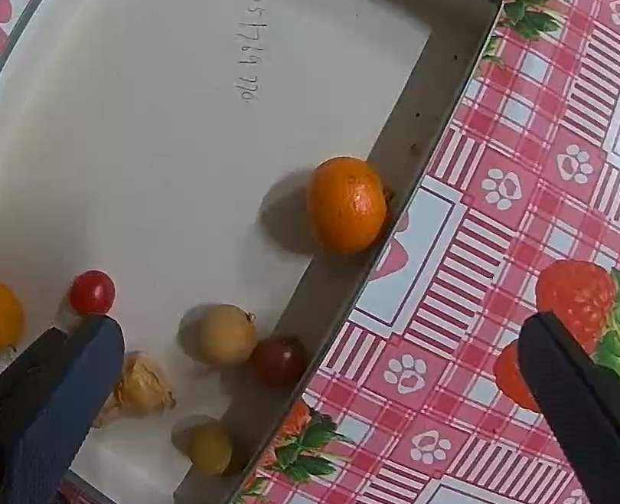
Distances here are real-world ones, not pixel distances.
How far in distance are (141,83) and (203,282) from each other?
10.5 cm

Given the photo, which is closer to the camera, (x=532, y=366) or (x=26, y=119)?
(x=532, y=366)

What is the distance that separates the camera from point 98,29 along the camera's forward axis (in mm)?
220

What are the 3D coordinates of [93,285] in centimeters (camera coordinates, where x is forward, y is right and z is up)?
(20.7, -10.2, -1.8)

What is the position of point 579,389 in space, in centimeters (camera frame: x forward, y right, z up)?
(7.9, 5.2, -2.9)

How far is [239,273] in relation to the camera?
8.47 inches

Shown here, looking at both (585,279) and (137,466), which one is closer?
(585,279)

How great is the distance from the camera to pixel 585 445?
0.248ft

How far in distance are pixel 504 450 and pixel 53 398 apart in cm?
20.8

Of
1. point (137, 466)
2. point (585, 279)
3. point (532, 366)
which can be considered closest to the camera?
point (532, 366)

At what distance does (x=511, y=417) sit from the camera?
20.7cm

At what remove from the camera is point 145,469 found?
8.86 inches

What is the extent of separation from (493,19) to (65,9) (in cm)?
22.4

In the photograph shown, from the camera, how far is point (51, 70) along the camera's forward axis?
224 mm

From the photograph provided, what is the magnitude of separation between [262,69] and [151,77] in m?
0.06

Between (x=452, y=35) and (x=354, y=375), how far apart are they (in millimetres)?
167

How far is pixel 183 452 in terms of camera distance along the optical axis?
0.22 metres

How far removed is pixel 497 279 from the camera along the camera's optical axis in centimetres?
20.6

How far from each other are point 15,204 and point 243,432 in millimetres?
174

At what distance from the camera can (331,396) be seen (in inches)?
8.50

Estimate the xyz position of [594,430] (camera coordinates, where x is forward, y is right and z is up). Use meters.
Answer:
(0.073, 0.052, -0.036)

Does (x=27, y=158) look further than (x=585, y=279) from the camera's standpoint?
Yes

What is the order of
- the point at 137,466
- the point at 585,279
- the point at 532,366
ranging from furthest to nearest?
1. the point at 137,466
2. the point at 585,279
3. the point at 532,366
